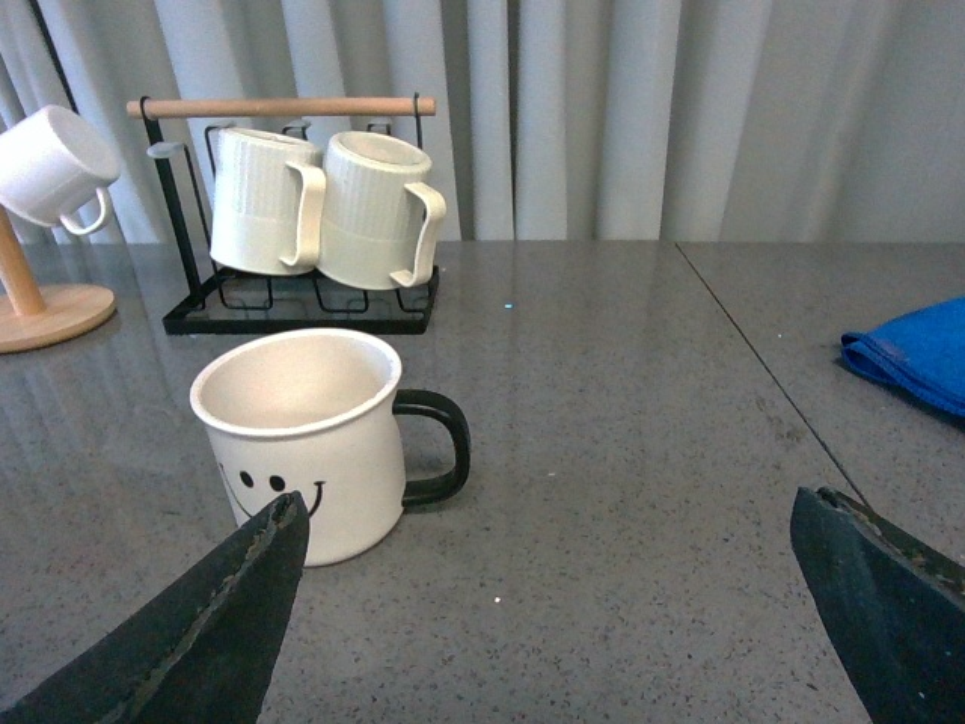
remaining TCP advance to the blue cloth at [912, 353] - 0.277 metres
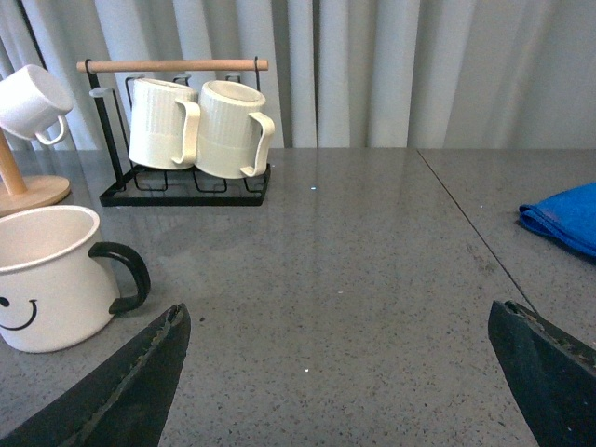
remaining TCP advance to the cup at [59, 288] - 0.130 metres
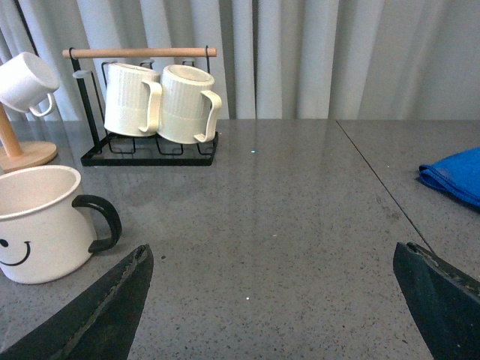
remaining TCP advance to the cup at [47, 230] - 0.131 metres
